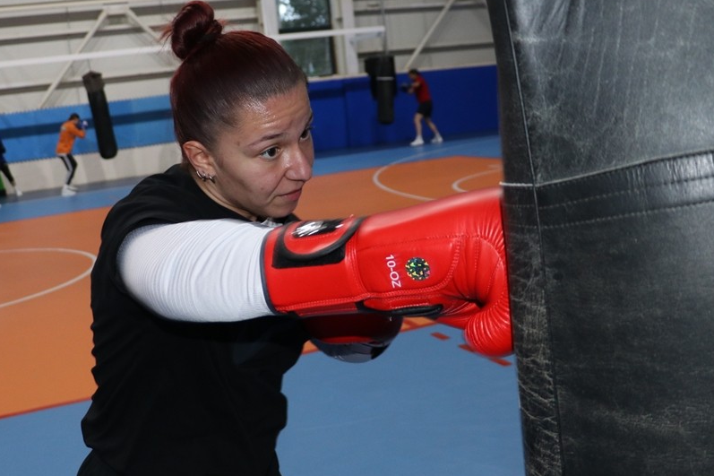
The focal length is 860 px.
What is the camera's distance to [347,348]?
66.2 inches

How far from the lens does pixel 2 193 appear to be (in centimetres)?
1575

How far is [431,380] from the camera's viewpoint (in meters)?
4.52

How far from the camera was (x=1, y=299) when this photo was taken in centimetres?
699

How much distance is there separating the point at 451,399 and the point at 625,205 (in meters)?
3.54

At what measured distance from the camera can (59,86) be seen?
16059 millimetres

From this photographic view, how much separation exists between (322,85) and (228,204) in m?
16.6

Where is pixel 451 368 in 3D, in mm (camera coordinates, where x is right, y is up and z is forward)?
(504, -704, 4687)

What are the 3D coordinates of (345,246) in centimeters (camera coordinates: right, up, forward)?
(-1, -1, 106)

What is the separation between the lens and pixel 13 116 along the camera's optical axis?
1551 centimetres

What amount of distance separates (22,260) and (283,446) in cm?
574

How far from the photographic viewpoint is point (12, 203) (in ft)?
47.7

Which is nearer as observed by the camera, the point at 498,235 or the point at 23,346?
the point at 498,235

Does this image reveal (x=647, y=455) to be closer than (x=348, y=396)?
Yes

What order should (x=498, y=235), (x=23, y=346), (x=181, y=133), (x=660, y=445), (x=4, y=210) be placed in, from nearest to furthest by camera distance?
(x=660, y=445), (x=498, y=235), (x=181, y=133), (x=23, y=346), (x=4, y=210)

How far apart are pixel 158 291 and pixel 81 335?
4.98 meters

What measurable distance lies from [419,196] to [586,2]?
9.43 m

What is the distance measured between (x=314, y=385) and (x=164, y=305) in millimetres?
3632

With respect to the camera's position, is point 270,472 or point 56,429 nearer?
point 270,472

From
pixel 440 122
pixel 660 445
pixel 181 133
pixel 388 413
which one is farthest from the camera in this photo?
pixel 440 122

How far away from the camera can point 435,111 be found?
19.2 metres

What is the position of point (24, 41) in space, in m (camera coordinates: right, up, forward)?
(-6.19, 3.66, 15.73)

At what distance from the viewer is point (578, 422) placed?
0.85 meters
